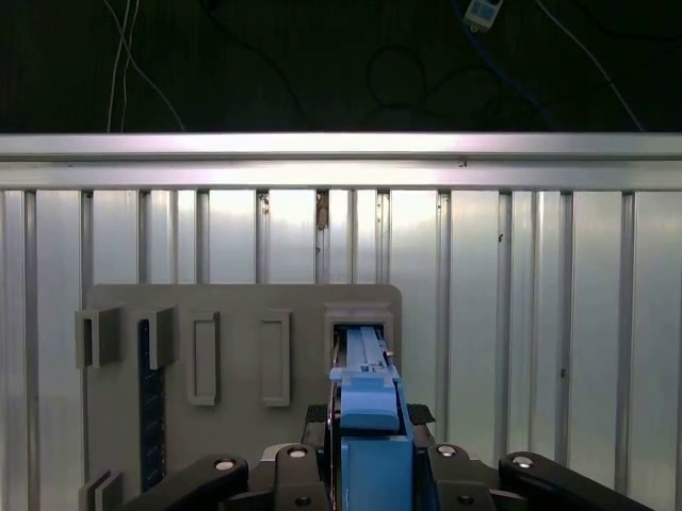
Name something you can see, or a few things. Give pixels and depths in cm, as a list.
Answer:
- tray (246, 308): 27.3 cm
- dark blue strip (153, 394): 26.3 cm

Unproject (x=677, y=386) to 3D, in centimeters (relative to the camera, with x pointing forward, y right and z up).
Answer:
(27.3, 22.1, -8.3)

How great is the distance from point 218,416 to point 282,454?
18.1cm

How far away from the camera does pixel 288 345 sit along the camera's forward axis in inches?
10.40

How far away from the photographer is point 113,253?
0.933 feet

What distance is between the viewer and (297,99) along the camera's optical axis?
1.09 meters

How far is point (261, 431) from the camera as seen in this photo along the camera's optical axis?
27.4 centimetres

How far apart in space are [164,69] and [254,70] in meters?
0.24

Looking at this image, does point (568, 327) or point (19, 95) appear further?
point (19, 95)

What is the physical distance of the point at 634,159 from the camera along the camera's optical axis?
0.887ft

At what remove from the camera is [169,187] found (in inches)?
11.17

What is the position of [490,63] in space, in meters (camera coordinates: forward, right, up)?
(1.072, 0.389, 0.503)

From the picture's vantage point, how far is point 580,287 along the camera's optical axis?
0.28 m

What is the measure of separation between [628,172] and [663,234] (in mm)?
46

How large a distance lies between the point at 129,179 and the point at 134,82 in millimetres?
1021

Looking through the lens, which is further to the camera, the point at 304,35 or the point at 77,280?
the point at 304,35

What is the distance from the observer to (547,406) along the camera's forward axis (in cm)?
27.7

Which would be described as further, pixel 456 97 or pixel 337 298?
pixel 456 97
